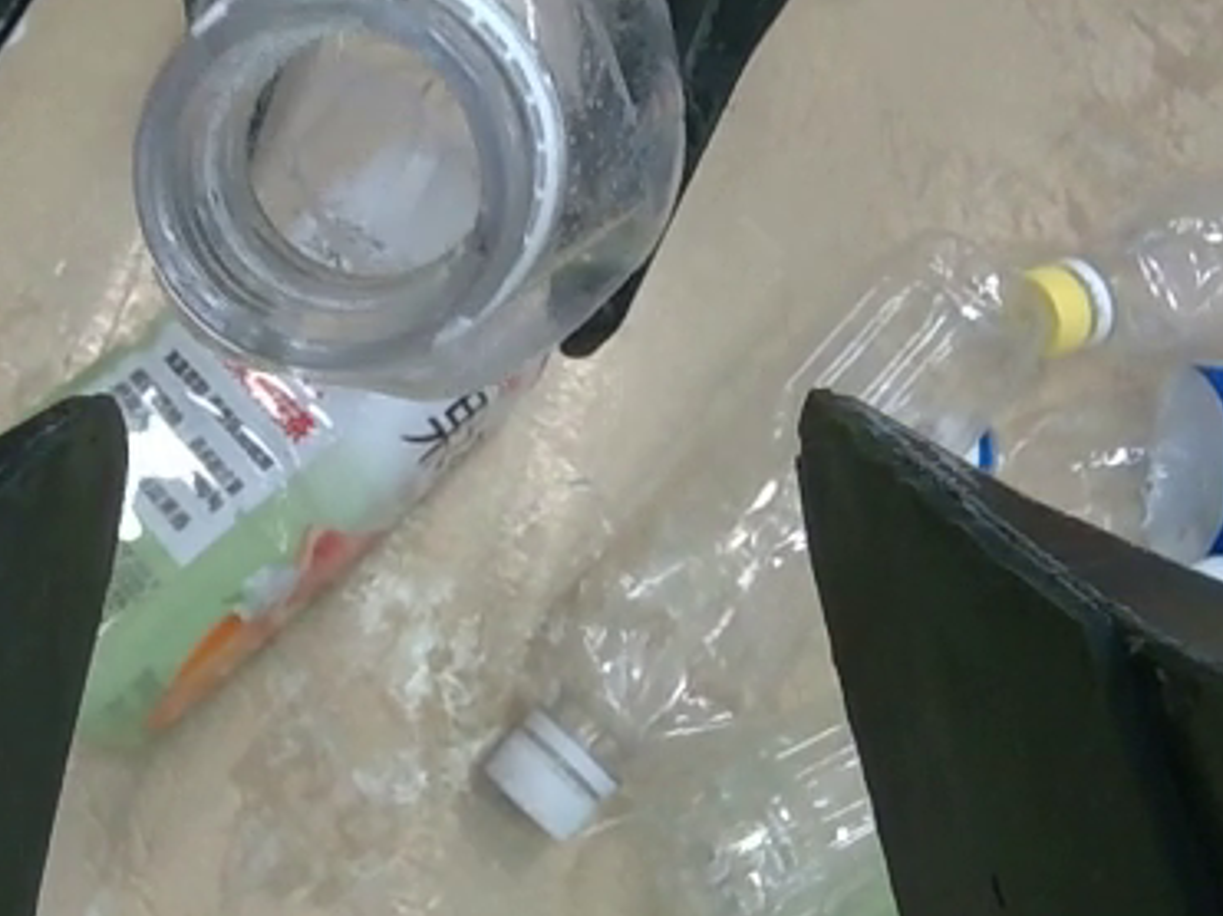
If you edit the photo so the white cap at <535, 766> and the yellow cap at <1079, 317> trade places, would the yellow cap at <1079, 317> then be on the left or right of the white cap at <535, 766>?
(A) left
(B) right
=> (A)
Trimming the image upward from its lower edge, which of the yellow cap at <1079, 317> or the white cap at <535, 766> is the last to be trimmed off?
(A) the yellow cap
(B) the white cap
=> (A)
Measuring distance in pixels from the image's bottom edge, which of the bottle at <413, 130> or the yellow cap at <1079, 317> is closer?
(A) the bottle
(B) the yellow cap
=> (B)
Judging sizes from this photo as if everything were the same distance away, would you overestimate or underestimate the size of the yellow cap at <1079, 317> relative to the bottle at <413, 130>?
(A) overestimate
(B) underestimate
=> (B)
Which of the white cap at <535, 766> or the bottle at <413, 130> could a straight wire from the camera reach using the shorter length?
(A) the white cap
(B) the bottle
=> (B)
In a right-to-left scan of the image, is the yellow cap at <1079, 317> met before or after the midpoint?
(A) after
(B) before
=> (B)
